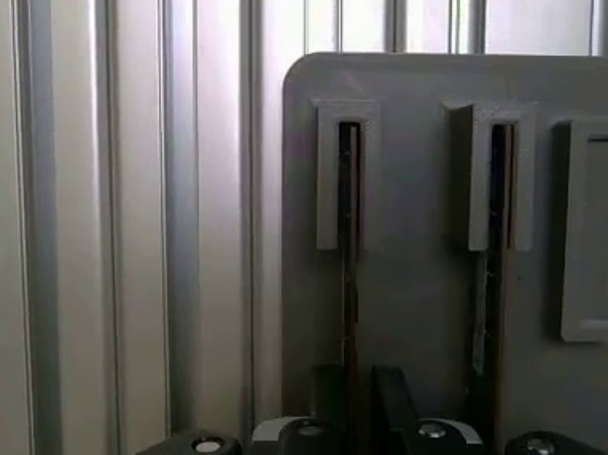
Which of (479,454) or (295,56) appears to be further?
(295,56)

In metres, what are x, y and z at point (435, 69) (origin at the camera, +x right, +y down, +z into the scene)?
(0.034, -0.041, 0.162)

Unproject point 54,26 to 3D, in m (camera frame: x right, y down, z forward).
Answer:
(-0.068, -0.055, 0.172)

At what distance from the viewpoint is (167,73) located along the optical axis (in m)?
0.17

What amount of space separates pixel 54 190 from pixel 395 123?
96mm

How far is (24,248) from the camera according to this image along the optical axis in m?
0.18

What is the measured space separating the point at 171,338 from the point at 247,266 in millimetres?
30

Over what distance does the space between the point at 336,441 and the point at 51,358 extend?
10.5 centimetres

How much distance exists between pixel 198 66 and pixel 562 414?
13.9 cm

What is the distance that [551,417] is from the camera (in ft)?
0.57

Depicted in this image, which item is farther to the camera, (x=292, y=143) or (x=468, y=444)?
(x=292, y=143)

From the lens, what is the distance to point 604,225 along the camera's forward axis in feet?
0.53

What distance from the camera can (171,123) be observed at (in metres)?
0.17

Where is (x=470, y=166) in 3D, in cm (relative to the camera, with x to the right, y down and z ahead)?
(4.0, -1.5, 15.1)

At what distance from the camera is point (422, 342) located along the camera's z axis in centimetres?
17.0

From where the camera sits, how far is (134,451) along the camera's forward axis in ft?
0.61

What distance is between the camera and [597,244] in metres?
0.16

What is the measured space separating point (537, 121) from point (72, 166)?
12.7 centimetres

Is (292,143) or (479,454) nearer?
(479,454)

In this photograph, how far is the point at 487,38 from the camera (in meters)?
0.17
